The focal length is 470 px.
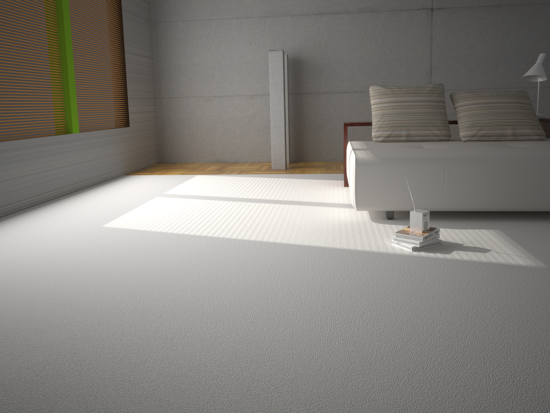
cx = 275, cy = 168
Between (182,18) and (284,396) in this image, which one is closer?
(284,396)

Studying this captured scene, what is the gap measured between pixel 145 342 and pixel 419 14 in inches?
264

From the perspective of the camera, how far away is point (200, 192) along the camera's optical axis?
519cm

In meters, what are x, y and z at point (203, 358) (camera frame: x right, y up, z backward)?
(-0.27, -0.71, -1.78)

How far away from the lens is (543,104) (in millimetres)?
7190

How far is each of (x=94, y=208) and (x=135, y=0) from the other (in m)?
3.95

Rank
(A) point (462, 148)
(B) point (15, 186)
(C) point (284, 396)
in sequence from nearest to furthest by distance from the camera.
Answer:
(C) point (284, 396)
(A) point (462, 148)
(B) point (15, 186)

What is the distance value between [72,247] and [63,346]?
58.2 inches

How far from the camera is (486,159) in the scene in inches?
141

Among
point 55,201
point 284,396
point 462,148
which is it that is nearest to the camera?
point 284,396

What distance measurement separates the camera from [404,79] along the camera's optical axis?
7.39 meters

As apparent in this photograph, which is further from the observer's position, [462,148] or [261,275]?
[462,148]

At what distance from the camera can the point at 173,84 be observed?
7846mm

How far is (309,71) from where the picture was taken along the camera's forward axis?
7.55 metres

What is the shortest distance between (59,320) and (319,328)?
117 cm

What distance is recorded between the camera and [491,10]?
23.3ft

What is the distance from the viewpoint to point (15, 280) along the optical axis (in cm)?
265

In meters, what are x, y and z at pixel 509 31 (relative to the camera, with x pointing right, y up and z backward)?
(3.52, 2.05, -7.11)

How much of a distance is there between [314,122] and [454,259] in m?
5.02

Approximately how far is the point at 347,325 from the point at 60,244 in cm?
225

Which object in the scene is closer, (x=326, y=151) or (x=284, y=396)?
(x=284, y=396)

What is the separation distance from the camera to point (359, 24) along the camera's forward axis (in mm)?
7360

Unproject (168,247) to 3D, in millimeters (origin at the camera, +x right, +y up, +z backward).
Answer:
(-714, -532, -3196)
